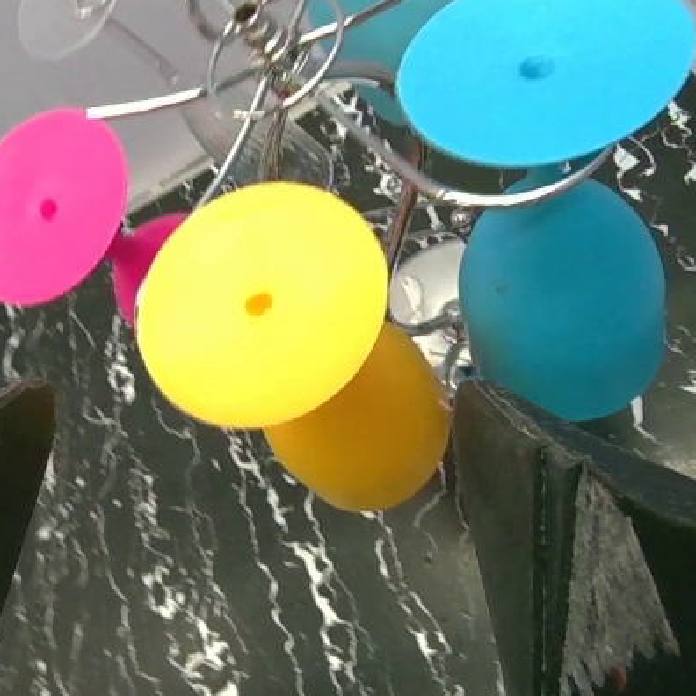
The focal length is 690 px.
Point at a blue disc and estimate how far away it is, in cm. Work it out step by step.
Position in the image: (547, 62)
Edge pixels: (404, 107), (693, 20)
Apparent span = √((693 − 404)² + (107 − 20)²) = 302 px
Real span ≈ 7.4 cm
Depth = focal length × real span ÷ apparent span = 690 × 7.4 ÷ 302 = 16.9 cm
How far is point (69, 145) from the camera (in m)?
0.255
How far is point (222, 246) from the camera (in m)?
0.208
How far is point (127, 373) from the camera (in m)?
0.646
